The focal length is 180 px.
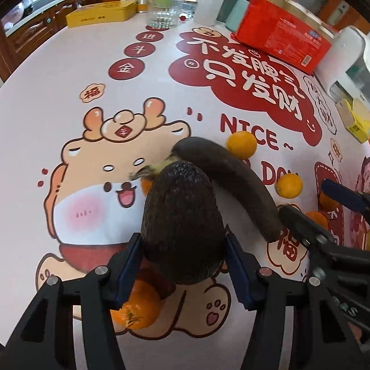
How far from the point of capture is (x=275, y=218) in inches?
5.83

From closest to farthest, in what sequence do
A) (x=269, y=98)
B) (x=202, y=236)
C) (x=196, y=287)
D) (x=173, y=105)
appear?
(x=202, y=236) → (x=196, y=287) → (x=173, y=105) → (x=269, y=98)

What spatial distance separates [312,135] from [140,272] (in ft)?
1.149

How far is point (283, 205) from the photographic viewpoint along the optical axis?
0.192 meters

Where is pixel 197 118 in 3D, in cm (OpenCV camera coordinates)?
(1.5, -8.1, 20.2)

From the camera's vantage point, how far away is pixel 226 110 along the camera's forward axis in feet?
0.711

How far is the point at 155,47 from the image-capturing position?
0.791ft

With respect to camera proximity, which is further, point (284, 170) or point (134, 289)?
point (284, 170)

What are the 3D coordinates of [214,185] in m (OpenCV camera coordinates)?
(0.030, 0.000, 0.179)

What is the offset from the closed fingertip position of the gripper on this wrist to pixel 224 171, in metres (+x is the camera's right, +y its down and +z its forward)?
(0.036, -0.052, 0.017)

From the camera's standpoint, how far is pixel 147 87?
0.668ft

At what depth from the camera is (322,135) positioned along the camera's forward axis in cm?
26.6

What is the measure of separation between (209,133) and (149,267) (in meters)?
0.158

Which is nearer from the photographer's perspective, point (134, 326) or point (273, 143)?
point (134, 326)

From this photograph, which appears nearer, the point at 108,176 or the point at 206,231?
the point at 206,231

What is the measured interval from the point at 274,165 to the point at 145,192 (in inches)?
6.45

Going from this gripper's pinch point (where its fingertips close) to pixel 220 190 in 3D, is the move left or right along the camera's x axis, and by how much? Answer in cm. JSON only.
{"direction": "right", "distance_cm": 4.0}

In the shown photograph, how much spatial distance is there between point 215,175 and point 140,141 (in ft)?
0.288

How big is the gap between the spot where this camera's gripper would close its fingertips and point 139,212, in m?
0.050

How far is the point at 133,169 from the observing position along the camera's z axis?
0.167m

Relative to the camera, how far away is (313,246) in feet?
0.299

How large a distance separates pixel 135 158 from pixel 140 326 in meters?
0.154

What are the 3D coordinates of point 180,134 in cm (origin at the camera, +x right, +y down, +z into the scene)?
(-0.5, -5.7, 19.0)

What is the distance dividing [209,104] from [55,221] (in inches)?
8.97

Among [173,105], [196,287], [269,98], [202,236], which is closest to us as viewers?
[202,236]

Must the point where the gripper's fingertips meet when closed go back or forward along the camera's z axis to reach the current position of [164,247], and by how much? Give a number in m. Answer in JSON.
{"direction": "back", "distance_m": 0.037}

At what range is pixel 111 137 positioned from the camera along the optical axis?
0.173m
